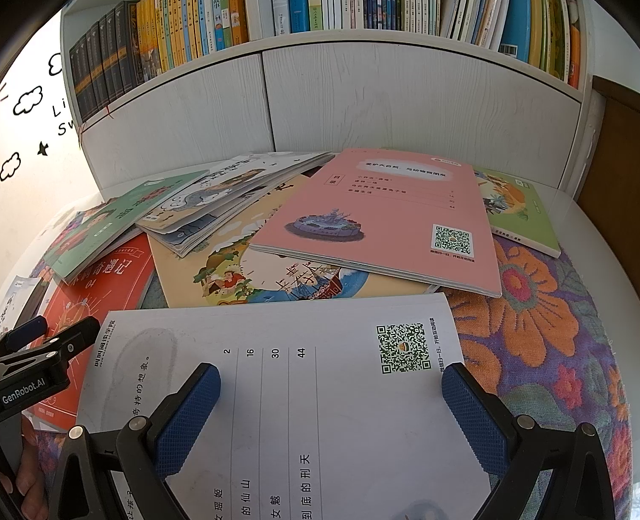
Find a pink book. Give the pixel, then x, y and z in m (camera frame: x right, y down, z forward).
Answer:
(390,216), at (0.052, -0.033, 0.188)

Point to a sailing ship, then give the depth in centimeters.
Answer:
[327, 284], 15.3 centimeters

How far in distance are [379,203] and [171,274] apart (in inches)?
6.66

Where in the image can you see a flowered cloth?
(539, 321)

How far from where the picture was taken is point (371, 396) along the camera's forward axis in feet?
0.335

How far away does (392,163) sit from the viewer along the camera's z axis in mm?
271

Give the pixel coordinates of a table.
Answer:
(582, 219)

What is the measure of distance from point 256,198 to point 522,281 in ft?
0.757

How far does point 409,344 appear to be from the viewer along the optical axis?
0.388ft

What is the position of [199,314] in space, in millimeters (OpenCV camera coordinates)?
(-71, 30, 139)

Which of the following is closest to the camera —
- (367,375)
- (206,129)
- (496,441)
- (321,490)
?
(496,441)

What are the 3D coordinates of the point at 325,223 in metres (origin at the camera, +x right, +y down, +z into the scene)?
(0.004, -0.026, 0.188)

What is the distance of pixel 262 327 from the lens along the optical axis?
13.1 centimetres

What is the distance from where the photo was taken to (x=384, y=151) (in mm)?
305

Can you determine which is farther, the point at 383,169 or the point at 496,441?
the point at 383,169

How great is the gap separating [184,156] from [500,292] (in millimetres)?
491

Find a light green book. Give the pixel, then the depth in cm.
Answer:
[518, 211], 20.0 cm

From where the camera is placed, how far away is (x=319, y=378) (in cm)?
11.0

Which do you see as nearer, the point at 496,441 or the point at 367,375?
the point at 496,441

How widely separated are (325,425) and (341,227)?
5.02 inches

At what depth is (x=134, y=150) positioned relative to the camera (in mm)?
394

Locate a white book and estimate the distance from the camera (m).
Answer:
[305, 393], 0.105 m

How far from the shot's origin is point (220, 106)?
1.106 ft
